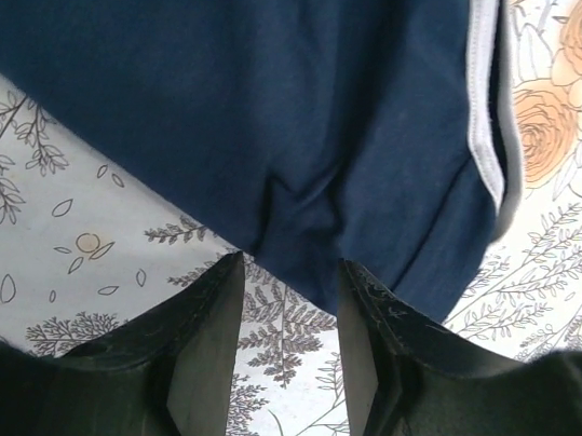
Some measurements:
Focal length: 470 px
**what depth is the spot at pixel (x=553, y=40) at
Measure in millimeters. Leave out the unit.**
154

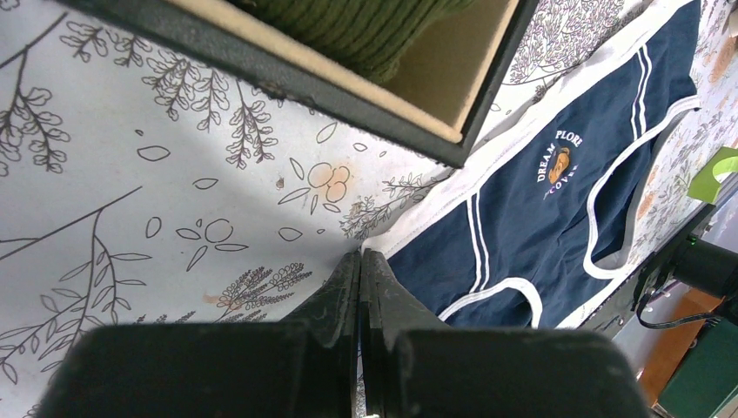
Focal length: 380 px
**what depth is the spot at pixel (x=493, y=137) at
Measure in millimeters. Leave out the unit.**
174

